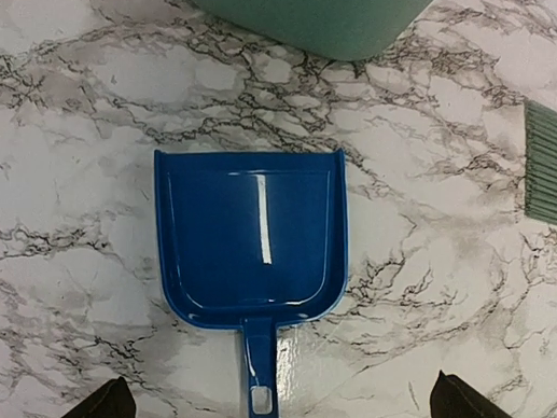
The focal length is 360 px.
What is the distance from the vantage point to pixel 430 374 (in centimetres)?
24.7

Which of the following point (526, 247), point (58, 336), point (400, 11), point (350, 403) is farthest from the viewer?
point (526, 247)

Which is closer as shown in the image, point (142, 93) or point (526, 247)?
point (142, 93)

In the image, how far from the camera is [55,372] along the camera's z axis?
21.0 cm

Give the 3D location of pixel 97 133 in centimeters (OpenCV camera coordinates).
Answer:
(-12.9, -5.5, 23.5)

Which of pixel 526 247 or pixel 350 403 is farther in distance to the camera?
pixel 526 247

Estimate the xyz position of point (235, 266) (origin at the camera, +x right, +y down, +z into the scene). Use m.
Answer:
(-0.028, 0.037, 0.233)

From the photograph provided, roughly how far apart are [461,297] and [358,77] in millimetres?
192

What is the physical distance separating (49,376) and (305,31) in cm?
30.5

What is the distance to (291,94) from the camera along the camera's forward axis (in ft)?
0.84

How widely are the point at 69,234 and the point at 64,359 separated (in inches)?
3.55

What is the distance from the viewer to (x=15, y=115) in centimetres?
22.7

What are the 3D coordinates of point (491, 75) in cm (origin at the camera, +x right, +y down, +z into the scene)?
(20.1, -12.7, 28.8)

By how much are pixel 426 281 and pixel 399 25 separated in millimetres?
183

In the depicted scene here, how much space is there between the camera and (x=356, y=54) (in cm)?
24.4

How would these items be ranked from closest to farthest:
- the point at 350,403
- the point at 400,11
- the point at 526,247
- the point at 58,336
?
the point at 400,11, the point at 58,336, the point at 350,403, the point at 526,247

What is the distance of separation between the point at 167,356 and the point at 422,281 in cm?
19.1

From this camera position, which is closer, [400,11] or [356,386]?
[400,11]

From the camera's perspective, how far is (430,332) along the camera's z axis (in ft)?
0.82

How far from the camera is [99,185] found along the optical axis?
0.758 ft

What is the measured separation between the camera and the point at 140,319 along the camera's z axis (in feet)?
0.74

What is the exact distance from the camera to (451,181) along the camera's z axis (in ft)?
0.88

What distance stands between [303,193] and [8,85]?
253 mm
